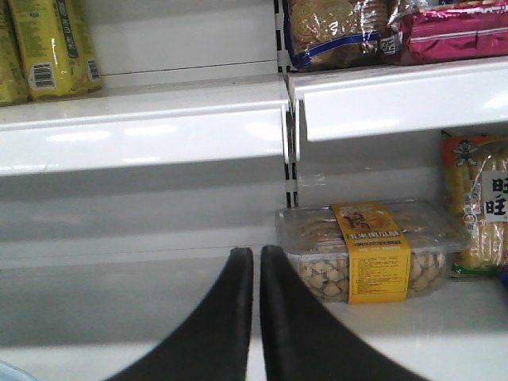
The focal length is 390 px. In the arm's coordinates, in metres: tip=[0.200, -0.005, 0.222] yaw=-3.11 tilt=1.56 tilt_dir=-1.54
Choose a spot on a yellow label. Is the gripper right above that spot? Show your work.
Yellow label: at (378, 246)
Spot straight below the gripper: below the image
Error right in the image ≈ 0.137 m
Error up in the image ≈ 0.307 m
Image right, in the arm's axes = (cos(yaw), sin(yaw)) = (cos(-3.11), sin(-3.11)) = (-1.000, -0.032)
Image up, in the arm's axes = (-sin(yaw), cos(yaw)) = (0.032, -1.000)
Move = error right × image right + error up × image up = 0.137 × (-1.000, -0.032) + 0.307 × (0.032, -1.000) = (-0.127, -0.311) m
Target = tip + move = (0.200, -0.005) + (-0.127, -0.311) = (0.073, -0.316) m
Length of the move = √((-0.127)² + (-0.311)²) = 0.336 m
Lined up (within 0.02 m)? 0.336 ≥ 0.02, so no
